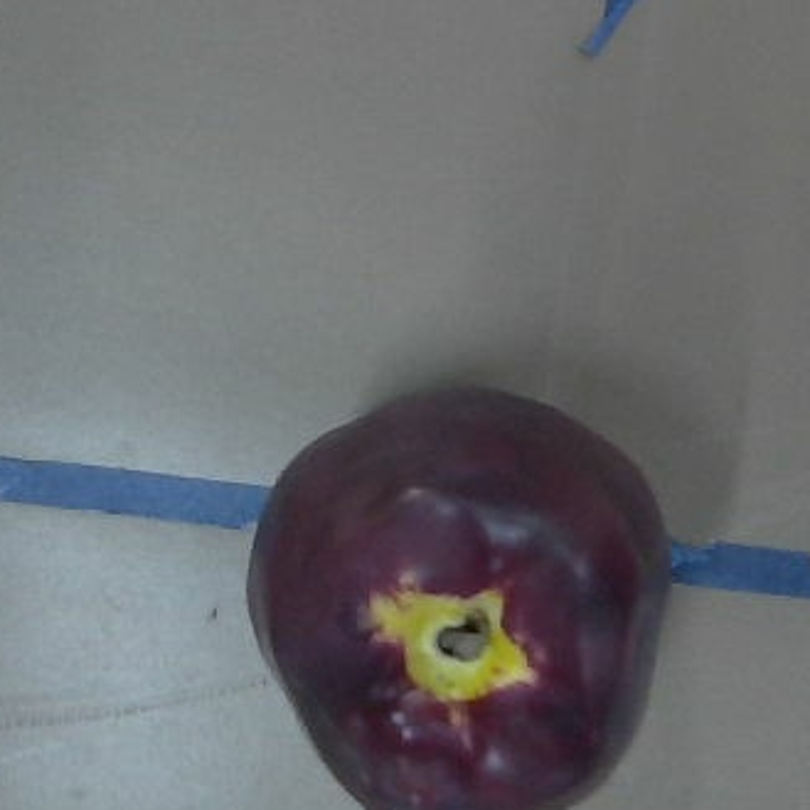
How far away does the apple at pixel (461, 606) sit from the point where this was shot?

It's roughly 0.172 metres from the lens.

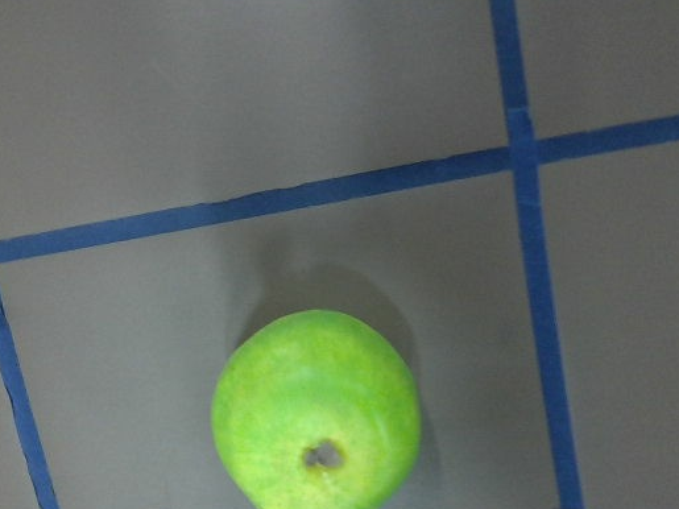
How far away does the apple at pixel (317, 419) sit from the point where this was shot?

It's roughly 0.205 metres from the lens.

